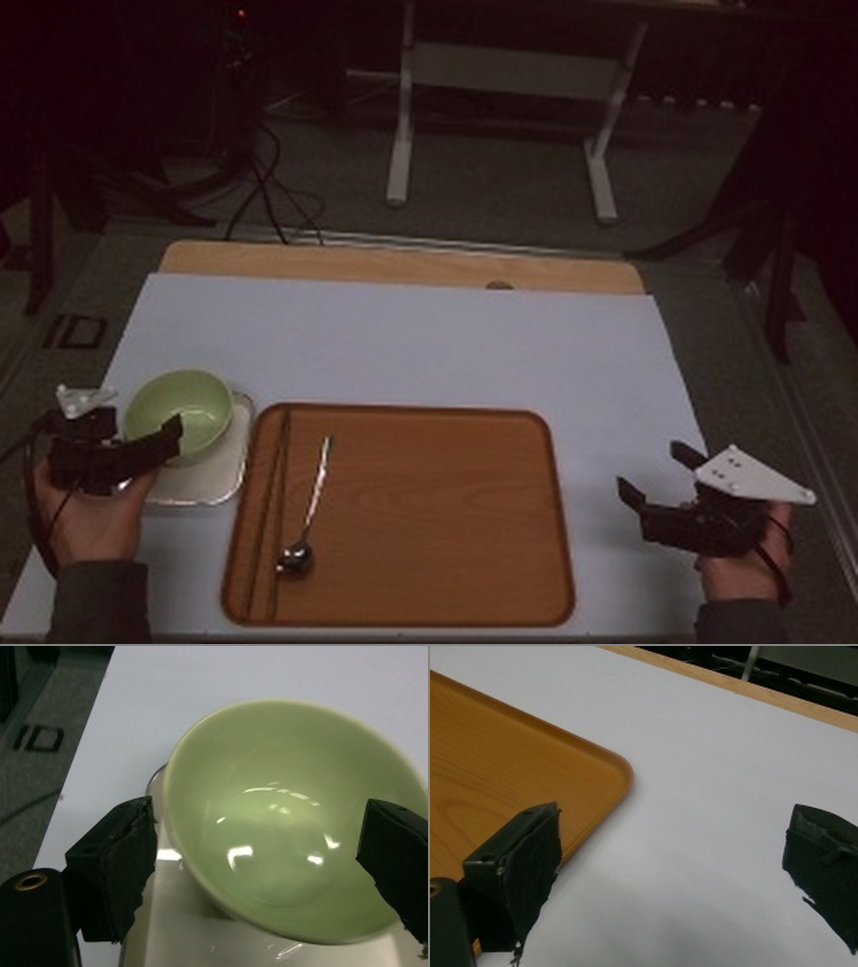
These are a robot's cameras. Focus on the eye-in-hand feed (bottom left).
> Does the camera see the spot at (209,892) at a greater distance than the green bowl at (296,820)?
No
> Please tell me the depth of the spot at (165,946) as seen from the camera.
14.7 centimeters
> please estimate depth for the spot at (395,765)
14.0 centimeters
